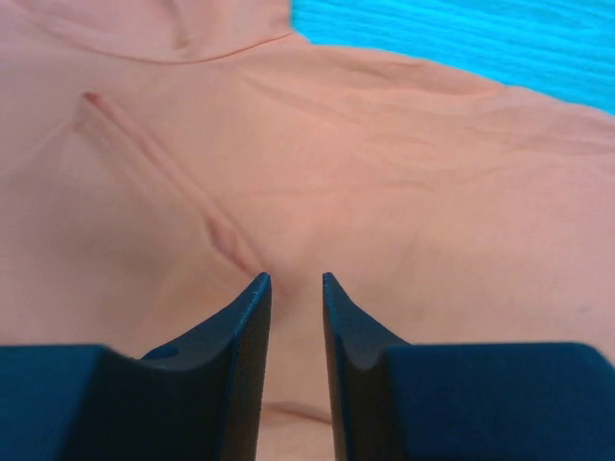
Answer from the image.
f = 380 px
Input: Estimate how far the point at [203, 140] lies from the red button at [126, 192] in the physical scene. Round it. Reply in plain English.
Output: I can't tell, because I don't see any red button.
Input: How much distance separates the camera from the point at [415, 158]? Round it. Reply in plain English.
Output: About 21 cm.
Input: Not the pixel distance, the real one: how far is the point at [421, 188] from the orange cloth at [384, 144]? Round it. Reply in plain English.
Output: ~3 cm
